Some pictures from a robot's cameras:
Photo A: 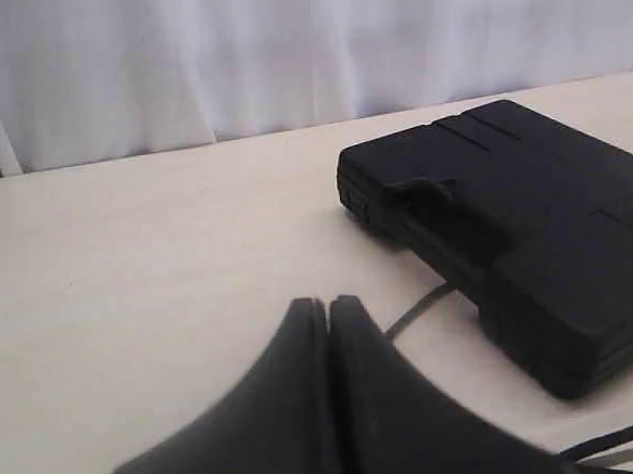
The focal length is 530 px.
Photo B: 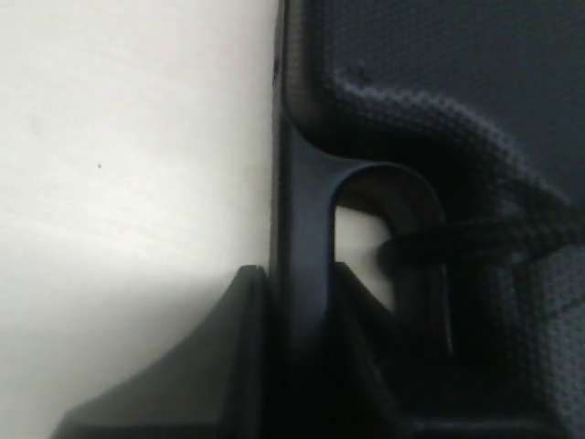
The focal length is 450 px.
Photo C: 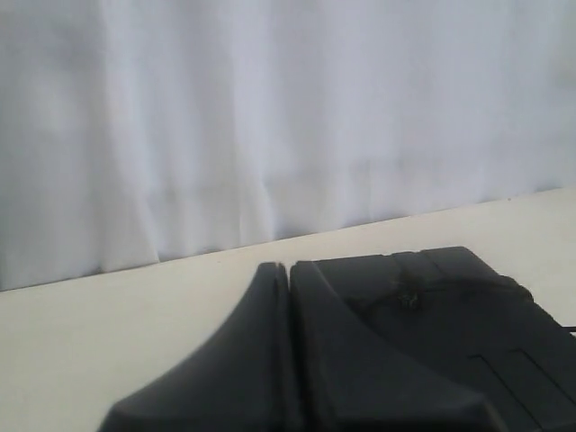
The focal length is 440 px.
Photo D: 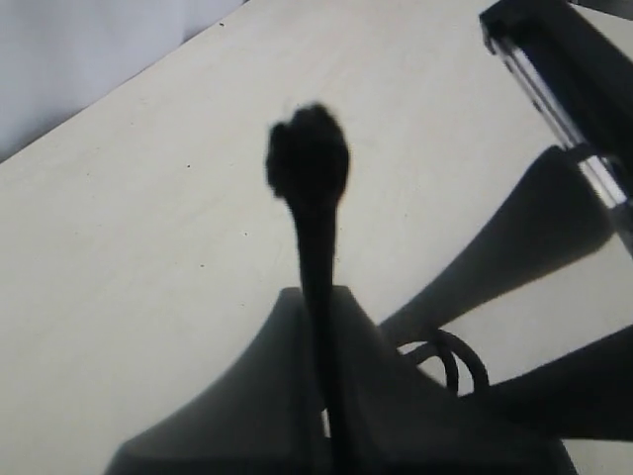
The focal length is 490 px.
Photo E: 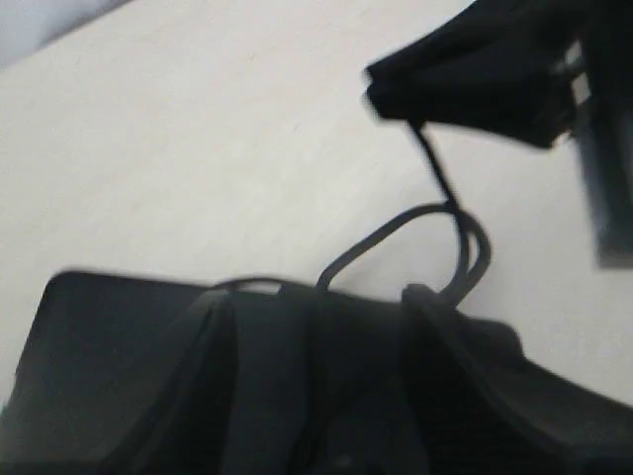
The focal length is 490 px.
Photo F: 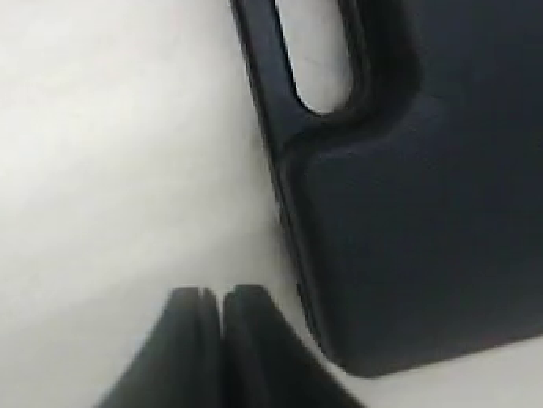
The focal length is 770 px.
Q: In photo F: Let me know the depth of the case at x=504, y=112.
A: 251 mm
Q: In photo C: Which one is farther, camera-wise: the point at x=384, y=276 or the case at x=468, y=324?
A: the point at x=384, y=276
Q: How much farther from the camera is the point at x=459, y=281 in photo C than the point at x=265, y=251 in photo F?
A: 140 mm
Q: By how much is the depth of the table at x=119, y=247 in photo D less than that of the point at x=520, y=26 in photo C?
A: 386 mm
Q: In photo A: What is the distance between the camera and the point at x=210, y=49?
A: 591 mm
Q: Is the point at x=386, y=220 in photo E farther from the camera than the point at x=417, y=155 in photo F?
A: yes
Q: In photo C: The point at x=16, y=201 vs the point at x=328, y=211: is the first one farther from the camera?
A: no
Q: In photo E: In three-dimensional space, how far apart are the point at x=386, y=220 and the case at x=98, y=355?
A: 225 mm
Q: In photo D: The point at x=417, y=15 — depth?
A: 699 mm
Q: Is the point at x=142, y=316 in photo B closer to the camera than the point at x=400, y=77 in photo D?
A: yes
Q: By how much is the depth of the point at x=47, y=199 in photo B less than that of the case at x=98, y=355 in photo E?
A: 117 mm
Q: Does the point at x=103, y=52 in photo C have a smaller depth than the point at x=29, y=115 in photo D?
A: no
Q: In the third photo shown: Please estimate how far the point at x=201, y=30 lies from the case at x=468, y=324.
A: 457 mm
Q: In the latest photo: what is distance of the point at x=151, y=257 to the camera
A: 303 mm
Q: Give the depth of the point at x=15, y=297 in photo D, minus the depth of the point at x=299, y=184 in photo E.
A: -70 mm
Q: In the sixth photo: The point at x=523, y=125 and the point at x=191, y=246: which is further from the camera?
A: the point at x=191, y=246
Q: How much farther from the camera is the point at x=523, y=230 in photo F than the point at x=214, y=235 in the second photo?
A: 127 mm
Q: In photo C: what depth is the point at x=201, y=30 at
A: 568 mm
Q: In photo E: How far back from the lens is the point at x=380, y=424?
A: 252 mm
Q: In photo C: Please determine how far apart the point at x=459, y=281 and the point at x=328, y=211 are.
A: 336 mm
